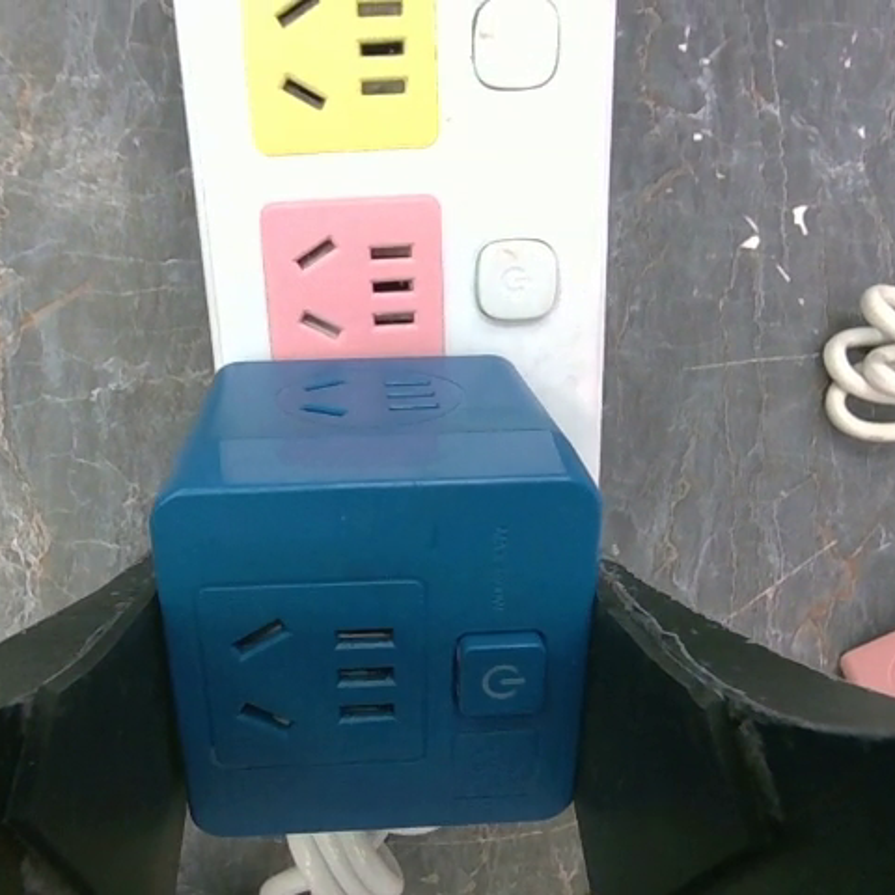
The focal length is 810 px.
How wide is the blue cube located at [377, 599], so I know how far to open the claw? Report lengths in inches. Format: JSON
Answer: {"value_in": 2.3}
please estimate depth for the blue cube located at [377, 599]
Report lengths in inches. Format: JSON
Answer: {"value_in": 4.1}
Distance of the strip located at [405, 168] from the lens? Report lengths in inches. Format: JSON
Answer: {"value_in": 5.9}
